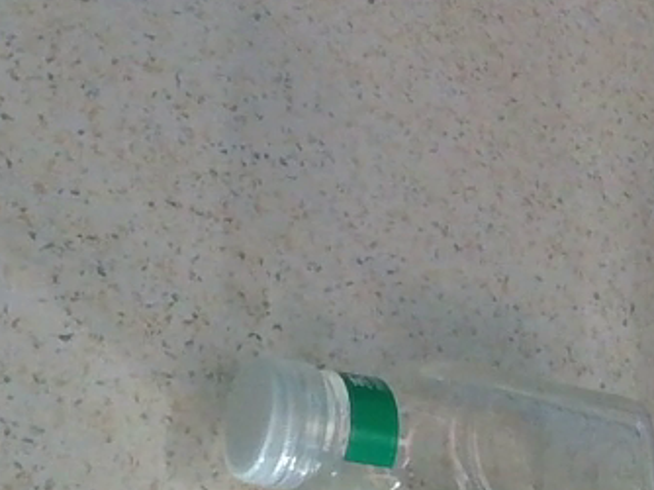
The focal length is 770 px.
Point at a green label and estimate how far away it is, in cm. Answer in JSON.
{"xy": [374, 412], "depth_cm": 24.9}
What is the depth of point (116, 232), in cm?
27.7
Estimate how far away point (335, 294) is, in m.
0.314
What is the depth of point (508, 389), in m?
0.269
